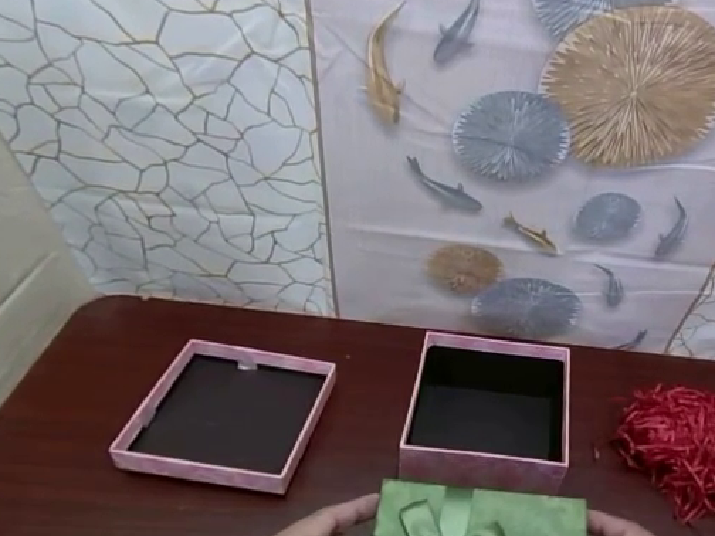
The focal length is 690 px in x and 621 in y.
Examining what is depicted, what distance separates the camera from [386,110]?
1.896 ft

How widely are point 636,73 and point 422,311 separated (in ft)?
1.270

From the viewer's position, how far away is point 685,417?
620 mm

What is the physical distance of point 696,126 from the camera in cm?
52.1

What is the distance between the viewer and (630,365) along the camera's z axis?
802 mm

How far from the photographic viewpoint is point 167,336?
0.847 metres

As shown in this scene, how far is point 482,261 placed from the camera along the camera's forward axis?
2.285 feet

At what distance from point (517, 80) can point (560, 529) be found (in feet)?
1.235

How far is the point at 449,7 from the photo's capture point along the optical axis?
1.638ft

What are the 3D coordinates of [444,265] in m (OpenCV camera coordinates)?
(0.090, -0.003, 0.712)

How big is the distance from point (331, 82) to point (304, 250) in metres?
0.229

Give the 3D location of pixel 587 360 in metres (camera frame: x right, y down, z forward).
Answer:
(0.287, 0.130, 0.827)

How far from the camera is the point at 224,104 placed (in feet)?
2.031

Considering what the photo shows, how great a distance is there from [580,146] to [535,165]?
46 millimetres

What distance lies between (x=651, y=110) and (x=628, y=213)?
0.123m

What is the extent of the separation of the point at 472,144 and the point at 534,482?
1.094 ft

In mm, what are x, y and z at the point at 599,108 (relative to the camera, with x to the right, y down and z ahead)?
(193, -144, 529)

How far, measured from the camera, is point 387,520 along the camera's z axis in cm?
47.8
